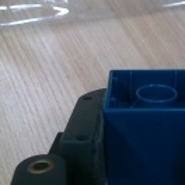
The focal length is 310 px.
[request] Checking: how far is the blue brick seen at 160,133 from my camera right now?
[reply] The z-distance from the camera to the blue brick seen at 160,133 is 0.073 metres.
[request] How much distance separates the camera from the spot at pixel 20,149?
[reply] From the look of it, the spot at pixel 20,149 is 0.124 metres from the camera.
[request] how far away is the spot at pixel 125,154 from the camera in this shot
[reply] Relative to the camera, the spot at pixel 125,154 sits at a depth of 0.076 metres.
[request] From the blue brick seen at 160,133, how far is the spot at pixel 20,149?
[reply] distance from the blue brick seen at 160,133 to the spot at pixel 20,149 is roughly 0.069 metres
